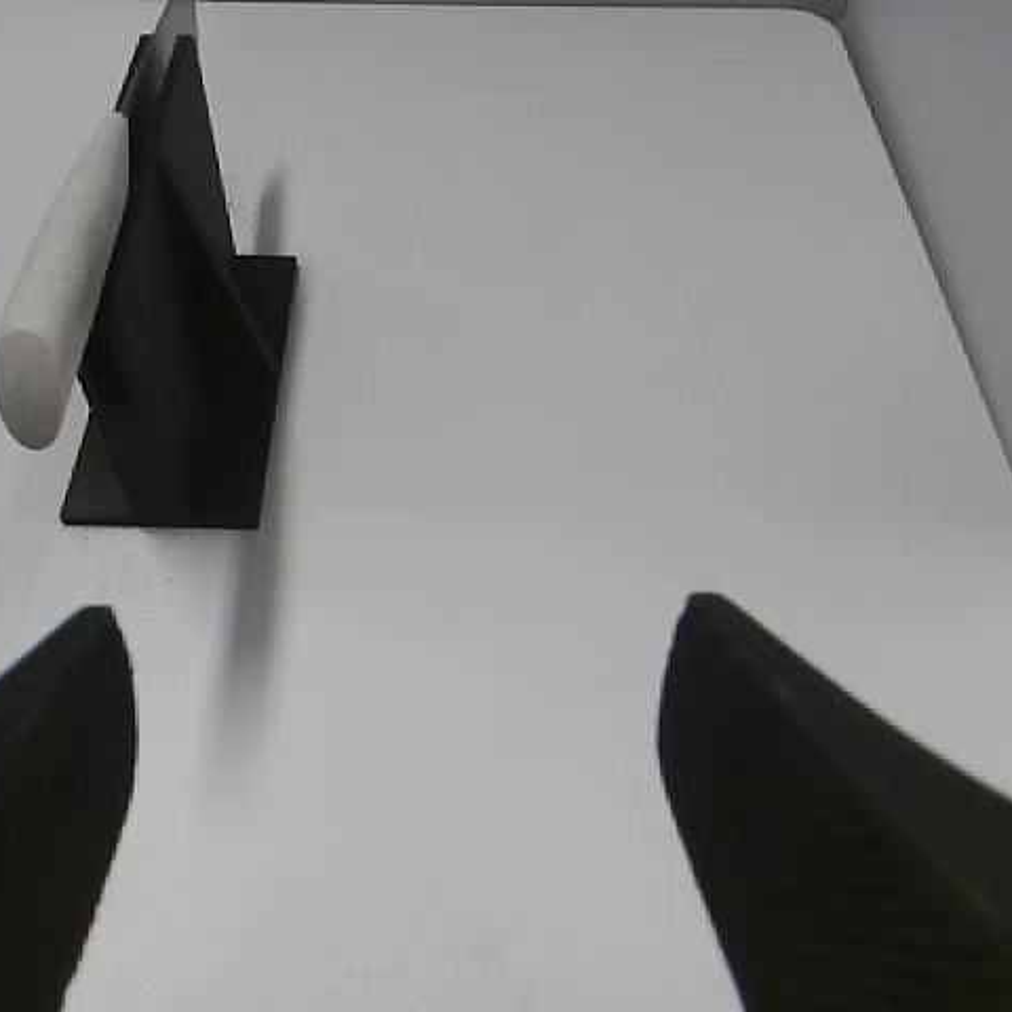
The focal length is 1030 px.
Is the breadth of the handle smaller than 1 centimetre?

No

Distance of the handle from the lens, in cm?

About 28.6 centimetres

